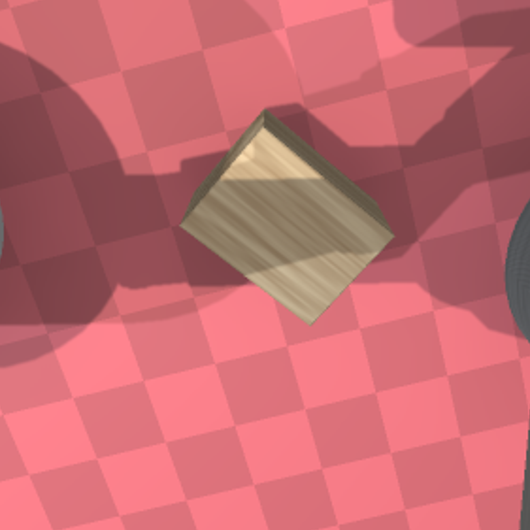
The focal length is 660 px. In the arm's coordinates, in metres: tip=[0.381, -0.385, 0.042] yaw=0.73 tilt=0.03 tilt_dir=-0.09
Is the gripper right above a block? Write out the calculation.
Block: at (287, 219)
Spot straight below the gripper: (215, 245)
Error right in the image ≈ 0.019 m
Error up in the image ≈ 0.017 m
Image right, in the arm's axes = (cos(yaw), sin(yaw)) = (cos(0.73), sin(0.73)) = (0.745, 0.667)
Image up, in the arm's axes = (-sin(yaw), cos(yaw)) = (-0.667, 0.745)
Move = error right * image right + error up * image up = 0.019 * (0.745, 0.667) + 0.017 * (-0.667, 0.745) = (0.003, 0.025) m
Goal = tip + move = (0.381, -0.385) + (0.003, 0.025) = (0.384, -0.360) m
Length of the move = sqrt(0.003^2 + 0.025^2) = 0.025 m
Lined up (within 0.02 m)? 0.025 >= 0.02, so no
